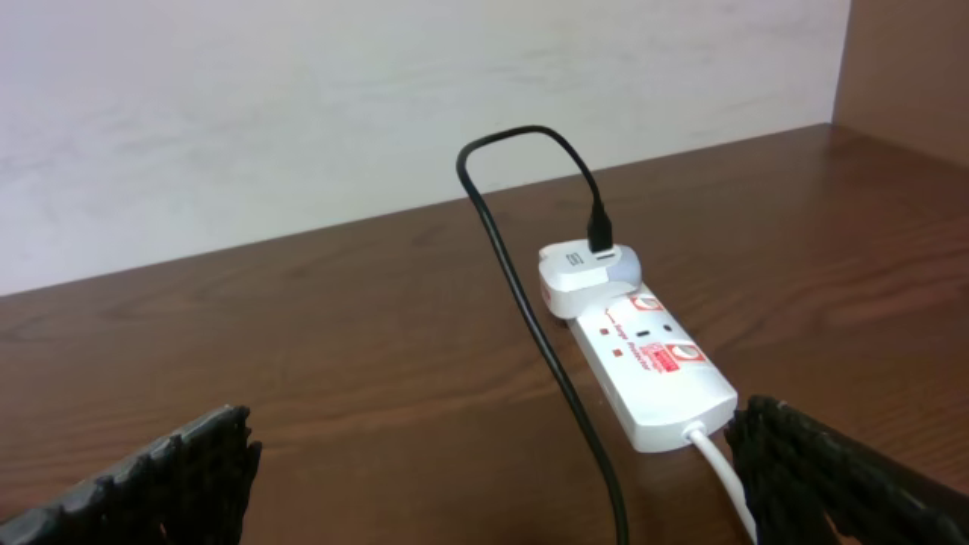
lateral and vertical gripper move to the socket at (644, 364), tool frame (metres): 0.098 to the right, then 0.103 down
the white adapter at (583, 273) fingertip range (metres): 0.253
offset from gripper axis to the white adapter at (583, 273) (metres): 0.069 to the right, then 0.070 down
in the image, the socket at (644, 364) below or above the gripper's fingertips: above
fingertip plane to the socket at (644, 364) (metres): 0.174
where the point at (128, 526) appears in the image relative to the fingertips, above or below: below
